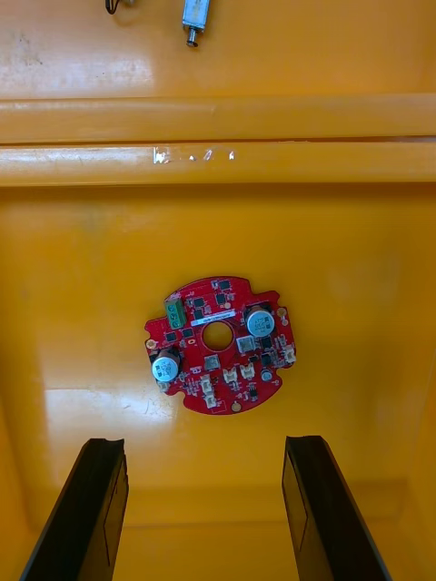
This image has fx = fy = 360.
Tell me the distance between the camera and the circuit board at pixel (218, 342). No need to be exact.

23cm

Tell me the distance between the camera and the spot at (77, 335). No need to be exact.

23cm

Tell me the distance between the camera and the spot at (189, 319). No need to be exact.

22cm

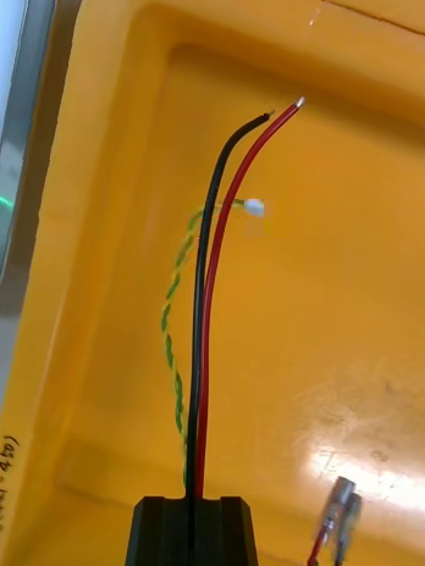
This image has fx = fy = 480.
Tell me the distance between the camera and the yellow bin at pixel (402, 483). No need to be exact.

28cm

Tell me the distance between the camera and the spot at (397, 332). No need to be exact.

25cm

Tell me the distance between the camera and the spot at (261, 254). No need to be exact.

24cm

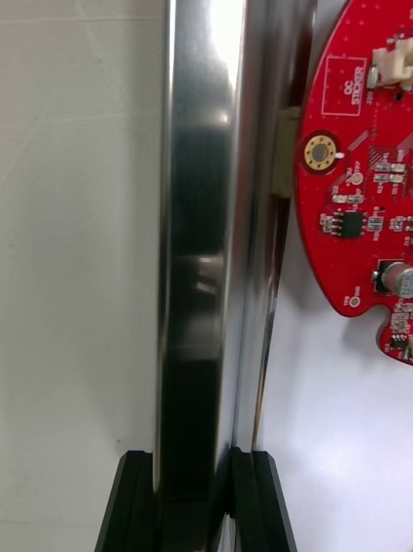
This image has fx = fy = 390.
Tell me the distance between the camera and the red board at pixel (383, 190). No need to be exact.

7cm

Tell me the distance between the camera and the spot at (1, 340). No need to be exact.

10cm

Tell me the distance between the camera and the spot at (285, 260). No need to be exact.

9cm

